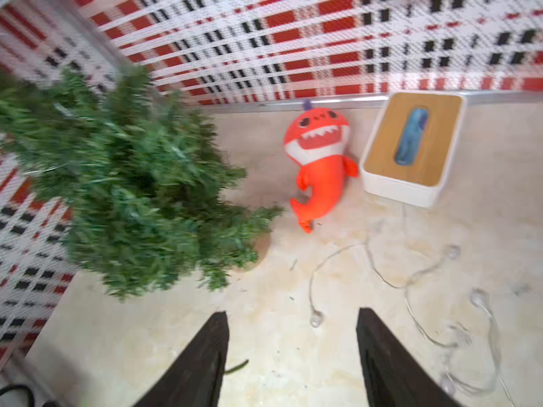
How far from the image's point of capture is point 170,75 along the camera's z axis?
2.383 ft

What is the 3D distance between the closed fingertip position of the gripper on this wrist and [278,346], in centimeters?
31.8

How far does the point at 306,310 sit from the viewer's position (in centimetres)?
37.2

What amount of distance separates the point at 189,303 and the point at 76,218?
298mm

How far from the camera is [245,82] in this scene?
0.654m

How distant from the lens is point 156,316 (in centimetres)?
48.8

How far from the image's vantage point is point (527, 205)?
30.1 centimetres

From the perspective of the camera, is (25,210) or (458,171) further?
(25,210)

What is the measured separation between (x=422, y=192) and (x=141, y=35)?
75.3 cm

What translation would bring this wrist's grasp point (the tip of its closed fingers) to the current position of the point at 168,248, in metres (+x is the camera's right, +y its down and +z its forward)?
(-0.113, -0.006, 0.149)

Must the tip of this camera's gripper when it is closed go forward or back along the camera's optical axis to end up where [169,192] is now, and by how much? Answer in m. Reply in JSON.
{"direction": "forward", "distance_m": 0.153}

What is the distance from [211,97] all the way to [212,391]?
79.3cm

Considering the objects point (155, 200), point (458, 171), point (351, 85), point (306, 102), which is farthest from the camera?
point (351, 85)

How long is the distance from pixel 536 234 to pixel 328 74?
47.8 centimetres

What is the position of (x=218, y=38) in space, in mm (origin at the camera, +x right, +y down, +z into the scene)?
(-126, -373, 558)

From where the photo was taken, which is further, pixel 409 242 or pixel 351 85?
pixel 351 85

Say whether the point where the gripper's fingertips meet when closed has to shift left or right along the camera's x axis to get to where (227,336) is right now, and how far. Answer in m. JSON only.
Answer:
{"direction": "left", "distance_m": 0.028}

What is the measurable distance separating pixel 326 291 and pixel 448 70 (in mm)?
475

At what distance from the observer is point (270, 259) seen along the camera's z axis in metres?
0.435

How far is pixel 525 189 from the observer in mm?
310

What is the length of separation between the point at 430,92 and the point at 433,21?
117mm

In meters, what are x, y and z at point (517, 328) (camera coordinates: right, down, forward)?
(0.304, 0.145, 0.259)

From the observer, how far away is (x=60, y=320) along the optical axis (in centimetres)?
60.2

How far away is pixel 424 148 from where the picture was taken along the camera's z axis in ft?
1.115

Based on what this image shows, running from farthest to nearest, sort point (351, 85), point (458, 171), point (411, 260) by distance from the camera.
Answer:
1. point (351, 85)
2. point (458, 171)
3. point (411, 260)

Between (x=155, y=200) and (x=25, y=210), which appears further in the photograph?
(x=25, y=210)

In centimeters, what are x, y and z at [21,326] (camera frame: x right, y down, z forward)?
(-61.5, 28.4, 62.2)
